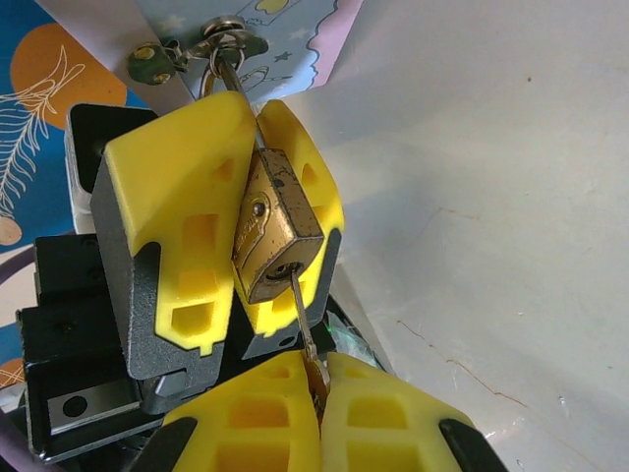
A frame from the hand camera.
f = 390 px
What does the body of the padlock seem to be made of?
It seems to be made of worn, brass-coloured metal.
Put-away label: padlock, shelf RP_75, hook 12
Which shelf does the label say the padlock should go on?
The label says it should go on shelf RP_75.
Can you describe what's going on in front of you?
A pair of yellow gripper fingers is holding a worn padlock, while the yellow fingers at the bottom of the view hold a key in its keyhole. Above them is a metal clasp on a pale blue box with cartoon pictures. A white surface with some thin brownish marks fills the right side, and a blue patterned material shows on the left.
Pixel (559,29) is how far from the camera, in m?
0.064 metres.
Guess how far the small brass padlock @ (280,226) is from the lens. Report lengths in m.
0.081 metres.
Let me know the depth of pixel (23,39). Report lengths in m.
0.584 metres.
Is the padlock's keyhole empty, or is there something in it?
The keyhole has a key in it.
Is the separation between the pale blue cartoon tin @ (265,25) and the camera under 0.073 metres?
No.
